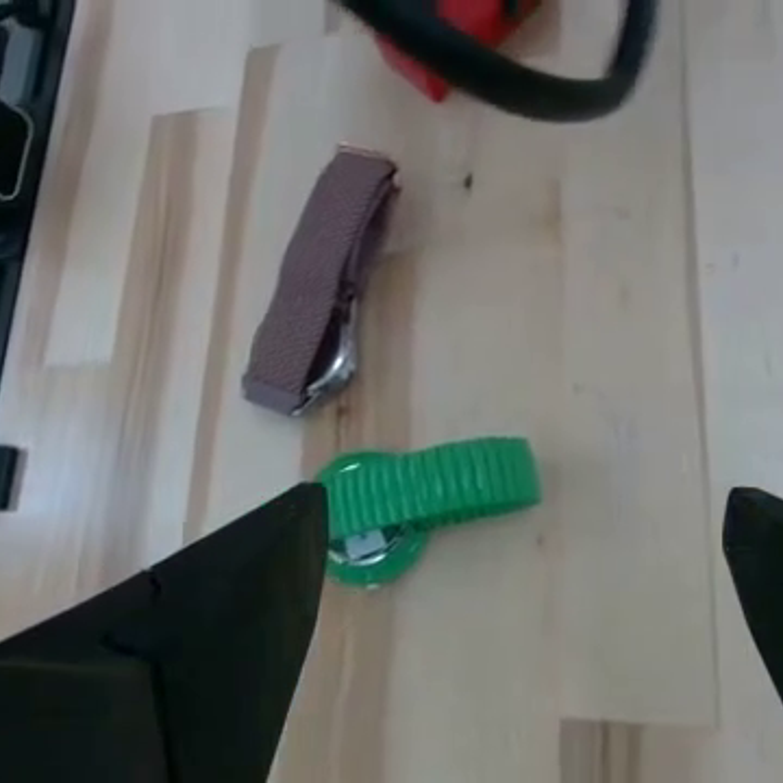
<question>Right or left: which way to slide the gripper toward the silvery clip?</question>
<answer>left</answer>
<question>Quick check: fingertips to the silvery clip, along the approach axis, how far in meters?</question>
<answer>0.138m</answer>
